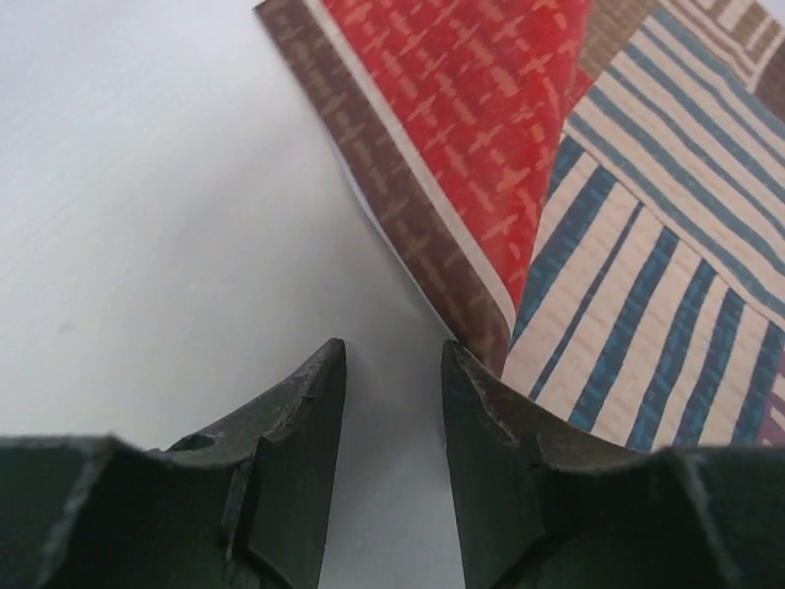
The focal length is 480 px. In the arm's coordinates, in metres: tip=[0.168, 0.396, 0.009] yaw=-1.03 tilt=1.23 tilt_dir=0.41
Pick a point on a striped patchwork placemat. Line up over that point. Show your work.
Striped patchwork placemat: at (566, 162)
Where the gripper would land: (386, 347)
Error right in the picture ~ 0.086 m
Error up in the picture ~ 0.088 m
Picture right, in the arm's axes = (cos(yaw), sin(yaw)) = (cos(-1.03), sin(-1.03)) = (0.515, -0.857)
Picture up, in the arm's axes = (-sin(yaw), cos(yaw)) = (0.857, 0.515)
Move = error right * picture right + error up * picture up = 0.086 * (0.515, -0.857) + 0.088 * (0.857, 0.515) = (0.120, -0.028) m
Goal = tip + move = (0.168, 0.396) + (0.120, -0.028) = (0.288, 0.368) m
Distance to move = sqrt(0.120**2 + (-0.028)**2) = 0.123 m
Lined up before the move (within 0.02 m)? 0.123 >= 0.02, so no
